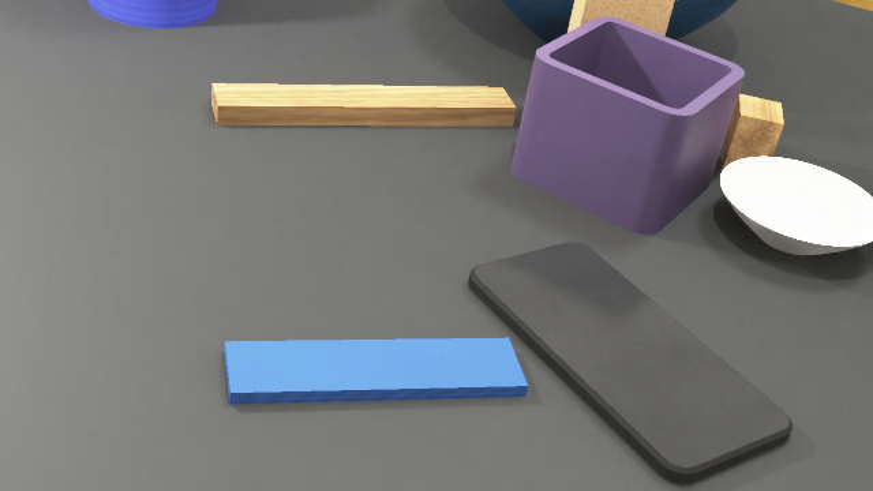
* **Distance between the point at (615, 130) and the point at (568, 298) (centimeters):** 10.6 cm
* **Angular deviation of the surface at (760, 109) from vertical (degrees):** 90°
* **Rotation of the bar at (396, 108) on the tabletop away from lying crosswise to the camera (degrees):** 16°
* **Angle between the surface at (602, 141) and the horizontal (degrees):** 90°
